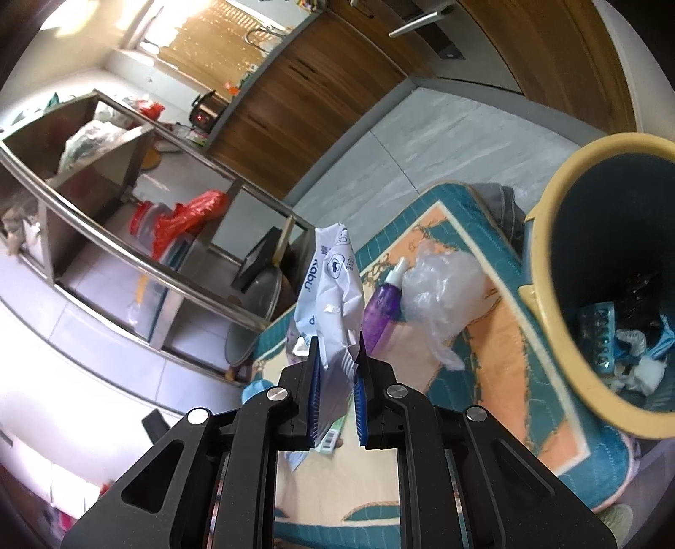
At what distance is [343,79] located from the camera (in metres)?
1.20

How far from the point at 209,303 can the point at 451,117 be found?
1.05 m

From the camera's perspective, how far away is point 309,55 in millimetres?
1073

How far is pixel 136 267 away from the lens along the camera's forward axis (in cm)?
41.5

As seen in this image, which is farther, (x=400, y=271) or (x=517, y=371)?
(x=400, y=271)

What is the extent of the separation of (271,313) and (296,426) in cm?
57.9

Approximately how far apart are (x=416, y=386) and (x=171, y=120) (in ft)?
6.97

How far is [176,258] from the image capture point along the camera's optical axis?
517 millimetres

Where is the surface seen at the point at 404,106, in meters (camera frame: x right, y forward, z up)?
(0.382, 1.222, 0.993)

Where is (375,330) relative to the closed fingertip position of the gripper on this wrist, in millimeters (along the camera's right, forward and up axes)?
(42, 164, -22)

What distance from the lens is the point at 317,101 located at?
4.225 ft

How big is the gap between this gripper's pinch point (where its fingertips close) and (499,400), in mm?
144

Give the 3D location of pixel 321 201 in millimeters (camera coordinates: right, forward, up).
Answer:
(-94, 1427, 441)

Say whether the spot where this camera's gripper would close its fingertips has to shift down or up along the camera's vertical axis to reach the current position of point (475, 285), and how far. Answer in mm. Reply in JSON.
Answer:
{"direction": "up", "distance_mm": 31}

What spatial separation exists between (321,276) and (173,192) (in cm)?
133.8

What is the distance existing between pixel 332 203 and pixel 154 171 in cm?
98.0

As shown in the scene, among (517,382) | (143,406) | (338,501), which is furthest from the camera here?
(143,406)

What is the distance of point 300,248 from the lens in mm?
974

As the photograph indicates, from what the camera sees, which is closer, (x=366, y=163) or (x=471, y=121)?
(x=471, y=121)

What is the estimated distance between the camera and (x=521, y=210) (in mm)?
378

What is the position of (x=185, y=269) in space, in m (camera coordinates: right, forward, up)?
(-0.327, 0.490, 0.021)

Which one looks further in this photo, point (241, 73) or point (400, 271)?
point (241, 73)

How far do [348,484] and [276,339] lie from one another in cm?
33.2

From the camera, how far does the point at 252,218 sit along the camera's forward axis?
1404mm

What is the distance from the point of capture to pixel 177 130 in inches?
49.67

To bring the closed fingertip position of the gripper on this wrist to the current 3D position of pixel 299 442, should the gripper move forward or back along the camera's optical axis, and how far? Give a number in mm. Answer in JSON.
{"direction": "back", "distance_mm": 63}

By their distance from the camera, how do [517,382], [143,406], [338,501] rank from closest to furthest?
[517,382] < [338,501] < [143,406]
